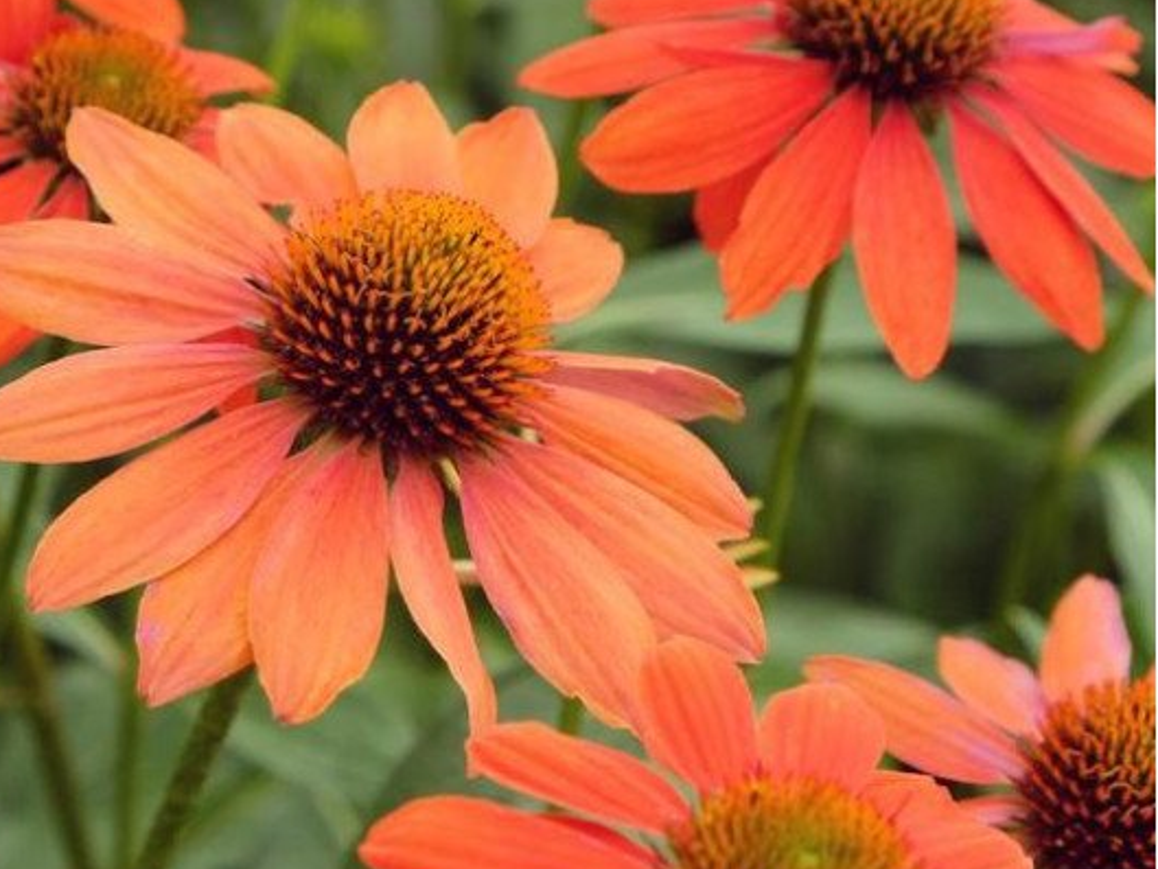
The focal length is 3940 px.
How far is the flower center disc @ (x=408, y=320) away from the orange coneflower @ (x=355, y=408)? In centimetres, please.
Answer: 1.1 centimeters.
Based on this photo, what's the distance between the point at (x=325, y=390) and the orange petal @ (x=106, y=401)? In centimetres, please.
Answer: 2.4 centimeters.
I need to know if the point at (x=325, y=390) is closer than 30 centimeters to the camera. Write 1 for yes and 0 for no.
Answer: 0
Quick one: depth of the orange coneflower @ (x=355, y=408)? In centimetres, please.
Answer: 42.5 centimeters.
